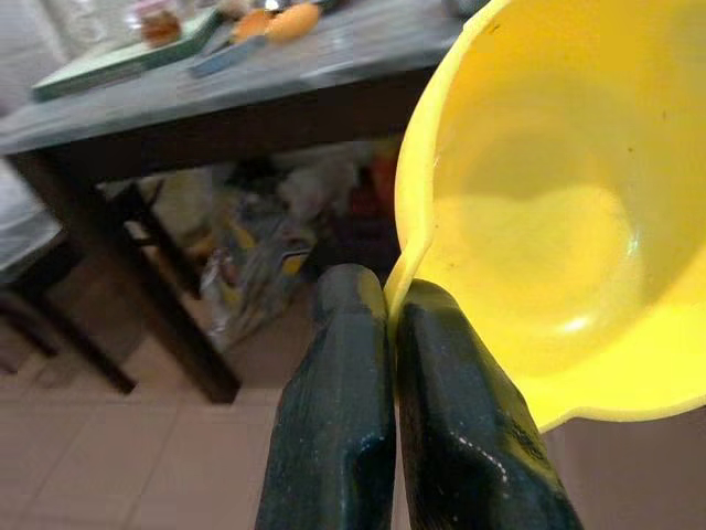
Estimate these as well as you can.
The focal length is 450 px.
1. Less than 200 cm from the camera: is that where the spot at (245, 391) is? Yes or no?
Yes
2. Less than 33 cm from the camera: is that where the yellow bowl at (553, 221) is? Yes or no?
Yes
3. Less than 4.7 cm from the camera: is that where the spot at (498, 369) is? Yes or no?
No
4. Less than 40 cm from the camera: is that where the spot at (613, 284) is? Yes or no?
Yes
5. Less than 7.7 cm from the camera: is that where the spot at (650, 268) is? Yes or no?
No
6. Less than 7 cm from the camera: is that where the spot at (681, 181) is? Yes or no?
No
